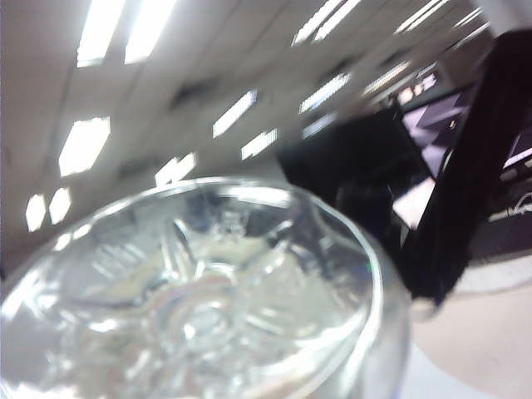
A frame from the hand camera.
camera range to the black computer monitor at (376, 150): 146.8 cm.
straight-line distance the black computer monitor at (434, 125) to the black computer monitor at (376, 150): 21.9 cm.
